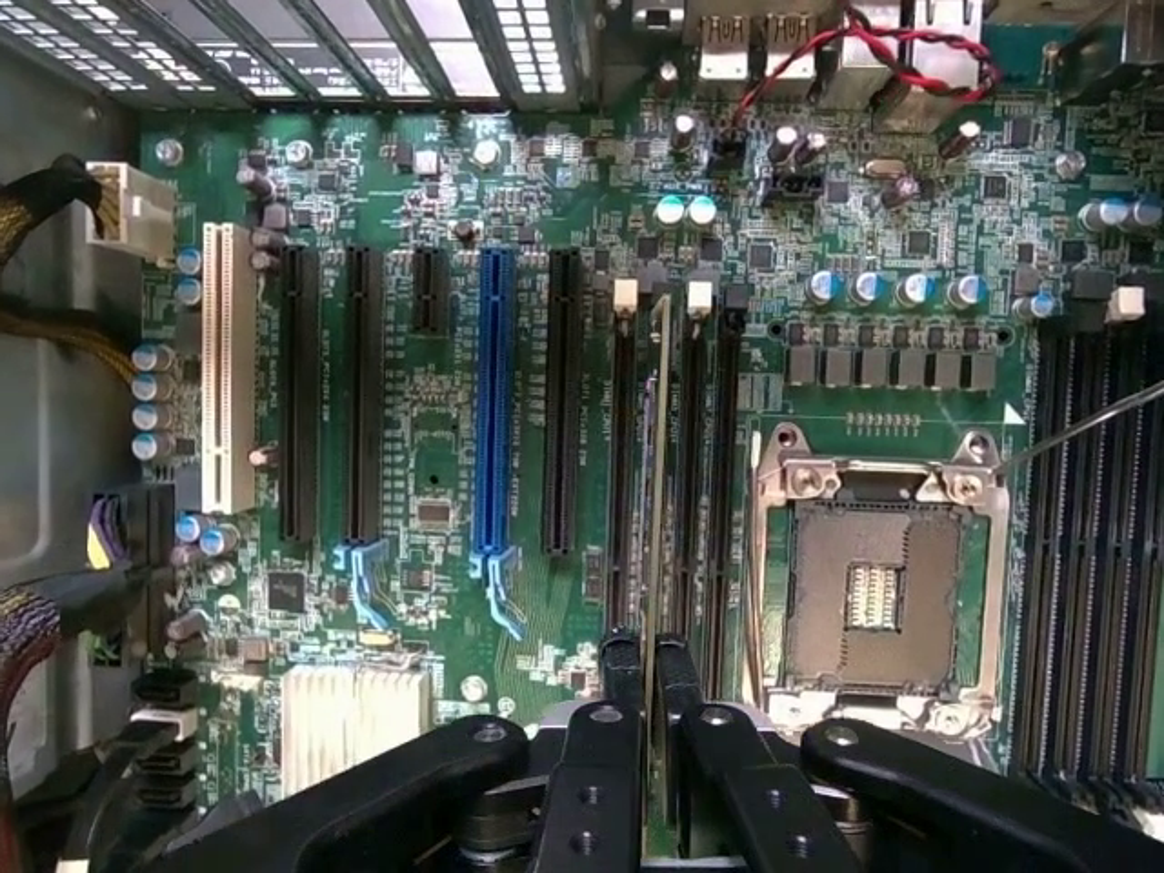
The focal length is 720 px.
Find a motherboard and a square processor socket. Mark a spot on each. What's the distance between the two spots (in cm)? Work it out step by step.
Motherboard: pixel (499, 390), depth ~ 21.2 cm
Square processor socket: pixel (875, 571), depth ~ 21.4 cm
Difference across the image ~ 12.5 cm
Depth difference = 21.4 - 21.2 = 0.2 cm
Straight-line distance = sqrt(difference across the image**2 + depth difference**2) = sqrt(12.5**2 + 0.2**2) = 12.5 cm
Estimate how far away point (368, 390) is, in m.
0.218
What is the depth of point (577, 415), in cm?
21.6
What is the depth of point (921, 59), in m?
0.179
